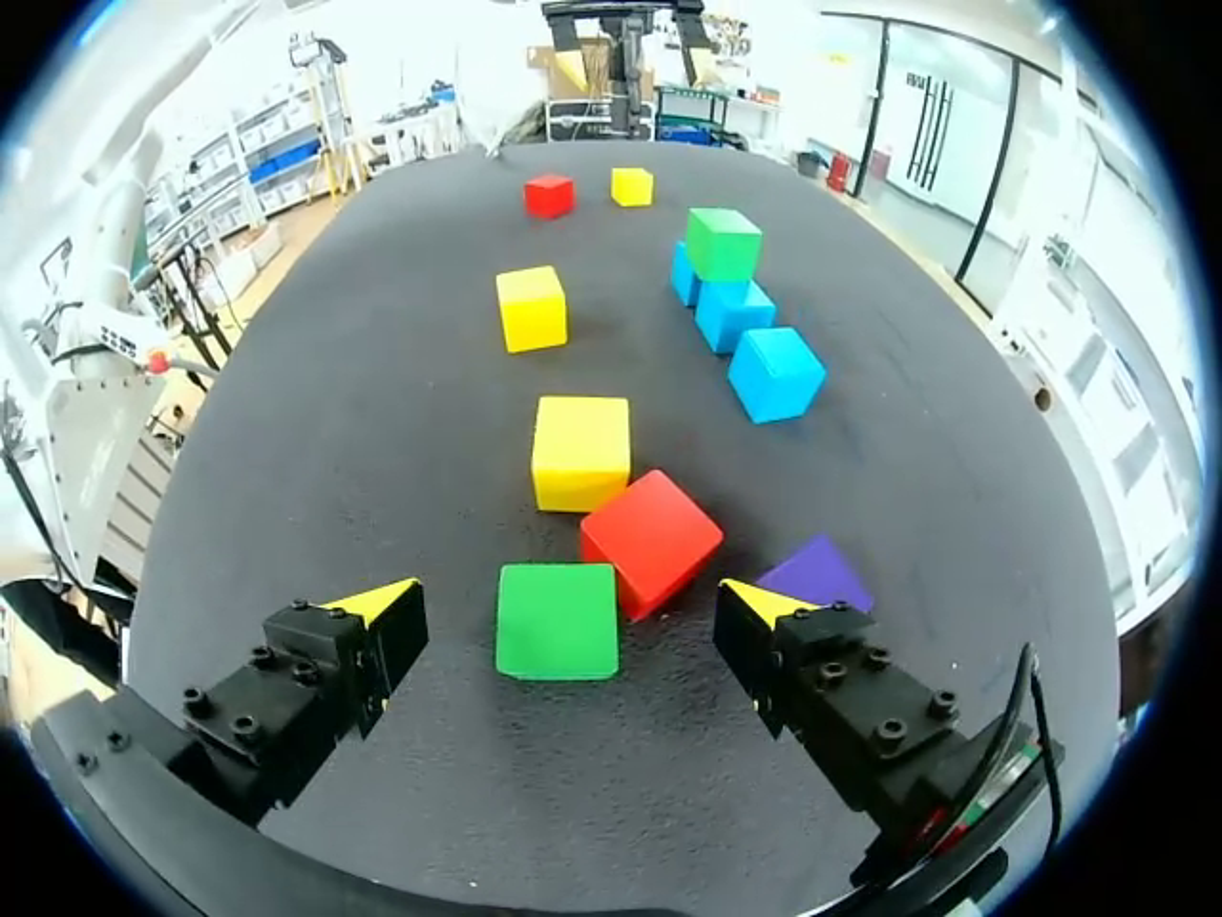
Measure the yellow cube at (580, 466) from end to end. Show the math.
Physical size ≈ 3.8 cm
Opposite edges: (580, 398), (580, 511)
Apparent size = 511 − 398 = 113 px
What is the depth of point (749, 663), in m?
0.080
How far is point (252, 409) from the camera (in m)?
0.177
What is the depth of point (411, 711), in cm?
9.9
